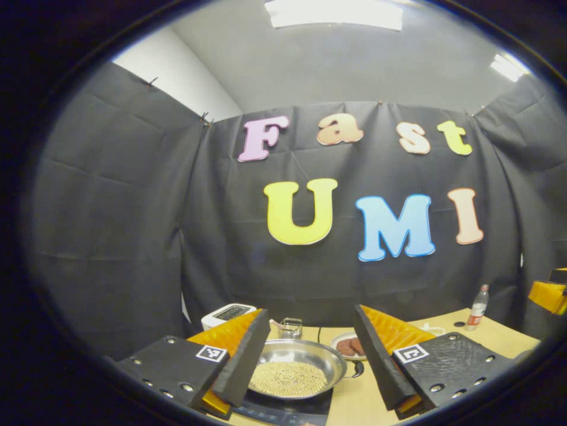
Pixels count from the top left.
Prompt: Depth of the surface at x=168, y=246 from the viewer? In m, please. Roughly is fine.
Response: Around 0.85 m.

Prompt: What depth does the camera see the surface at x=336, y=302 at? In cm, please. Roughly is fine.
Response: Around 73 cm.

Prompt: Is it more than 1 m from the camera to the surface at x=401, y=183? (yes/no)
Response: No.

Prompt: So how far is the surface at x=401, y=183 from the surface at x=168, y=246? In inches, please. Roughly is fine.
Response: Around 49 in.

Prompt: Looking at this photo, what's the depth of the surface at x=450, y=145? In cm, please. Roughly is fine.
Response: Around 75 cm.

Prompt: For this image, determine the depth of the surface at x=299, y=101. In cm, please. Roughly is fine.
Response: Around 232 cm.

